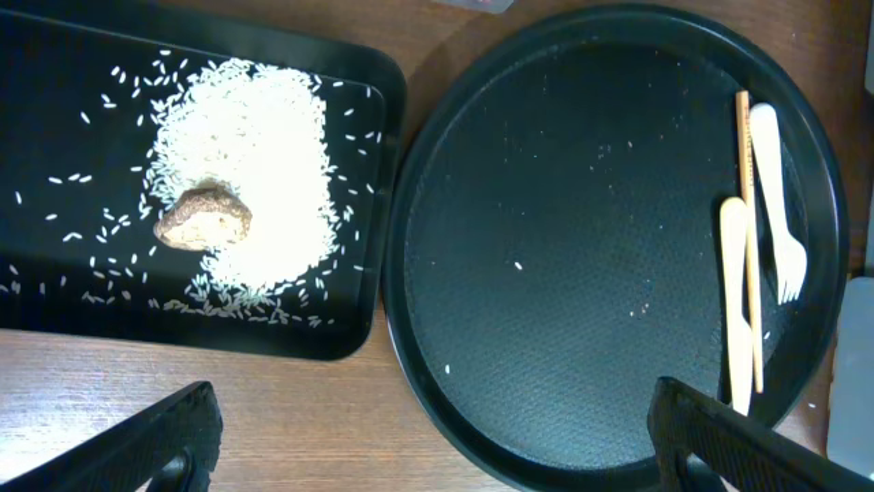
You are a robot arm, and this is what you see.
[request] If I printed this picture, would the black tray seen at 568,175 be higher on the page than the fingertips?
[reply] yes
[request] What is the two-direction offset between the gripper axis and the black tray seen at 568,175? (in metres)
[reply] 0.096 right / 0.024 down
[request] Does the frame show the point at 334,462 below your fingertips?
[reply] yes
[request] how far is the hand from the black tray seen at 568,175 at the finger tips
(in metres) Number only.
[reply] 0.265
